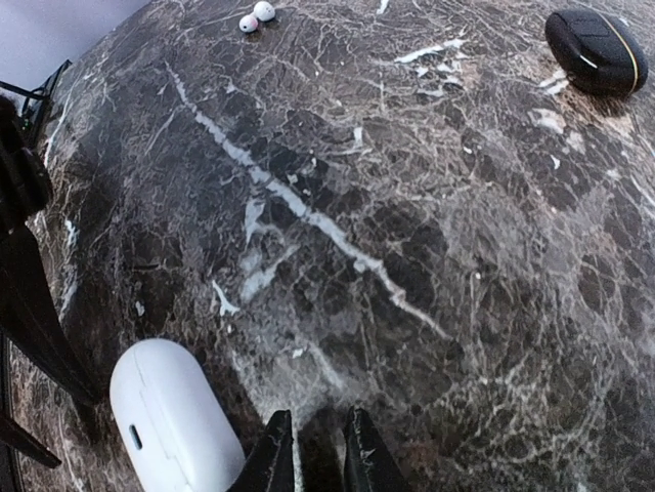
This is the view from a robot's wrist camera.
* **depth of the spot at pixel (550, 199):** 10.5 cm
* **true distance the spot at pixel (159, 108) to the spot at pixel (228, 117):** 7.2 cm
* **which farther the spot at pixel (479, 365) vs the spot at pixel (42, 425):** the spot at pixel (42, 425)
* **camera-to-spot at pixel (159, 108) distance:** 20.9 cm
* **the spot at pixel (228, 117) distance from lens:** 17.6 cm
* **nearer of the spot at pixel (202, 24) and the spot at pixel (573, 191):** the spot at pixel (573, 191)
